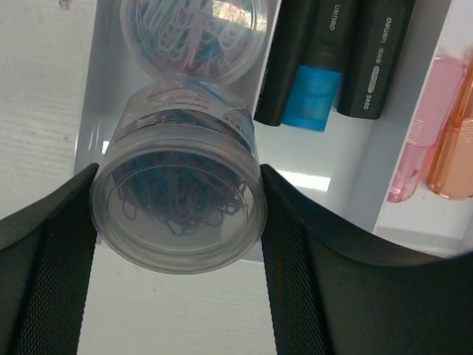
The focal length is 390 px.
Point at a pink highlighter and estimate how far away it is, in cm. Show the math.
Position in the image: (446, 76)
Endpoints: (405, 199), (453, 57)
Size in the image = sqrt((453 - 405)^2 + (199 - 57)^2) = 150 px
Physical size: about 8.2 cm
Depth = focal length * physical size / size in the image = 390 * 8.2 / 150 = 21.3 cm
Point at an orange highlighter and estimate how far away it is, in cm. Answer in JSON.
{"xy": [457, 166], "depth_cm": 21.3}
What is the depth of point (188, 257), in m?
0.13
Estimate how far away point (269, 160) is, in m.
0.22
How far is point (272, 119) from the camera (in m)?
0.20
